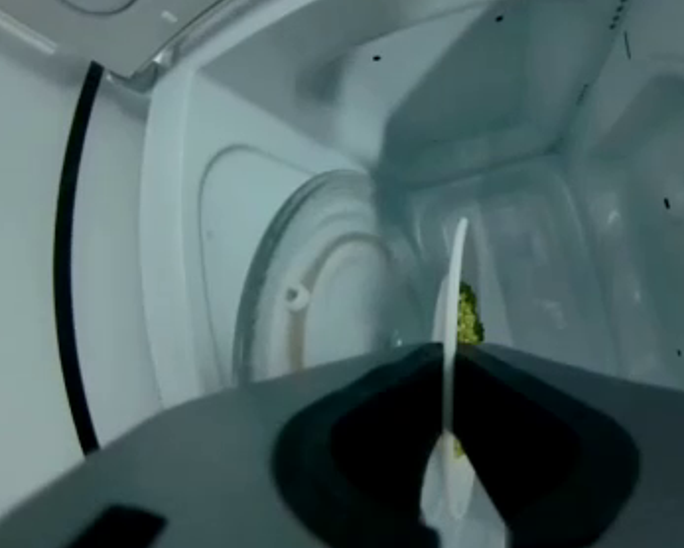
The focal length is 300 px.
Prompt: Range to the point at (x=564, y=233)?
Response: Around 217 millimetres

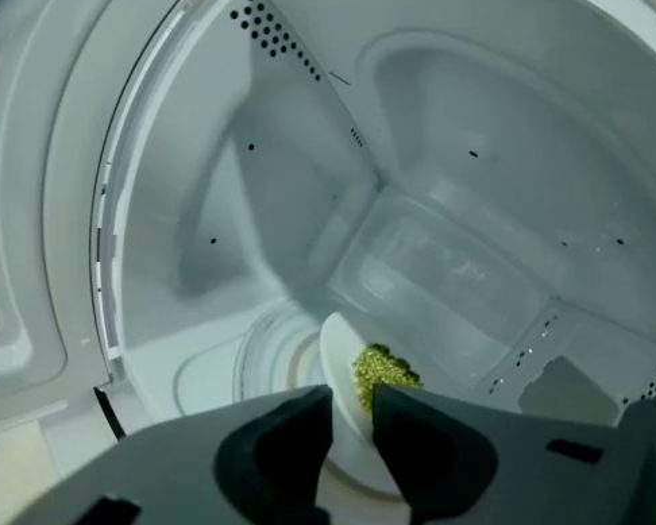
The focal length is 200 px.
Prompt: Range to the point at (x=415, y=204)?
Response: Around 229 millimetres

